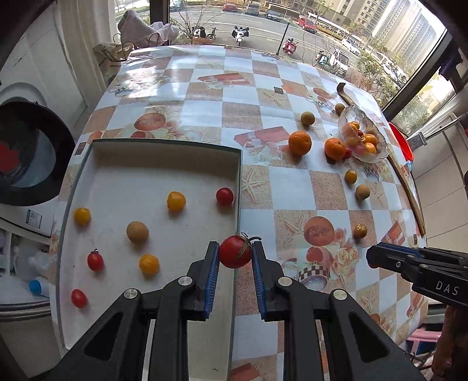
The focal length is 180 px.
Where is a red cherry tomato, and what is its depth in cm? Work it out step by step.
Location: (225, 196)
Edge pixels: (224, 187), (224, 205)
Size in the image = 205 - 187 = 18 px
Real size: about 2.0 cm
Distance from the camera = focal length * real size / size in the image = 180 * 2.0 / 18 = 20.0 cm
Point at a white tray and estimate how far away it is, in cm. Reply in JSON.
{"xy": [125, 179], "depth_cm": 20.1}
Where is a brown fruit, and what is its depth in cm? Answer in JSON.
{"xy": [137, 230], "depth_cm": 16.3}
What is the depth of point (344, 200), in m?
0.247
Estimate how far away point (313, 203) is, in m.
0.235
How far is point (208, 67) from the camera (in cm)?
31.6
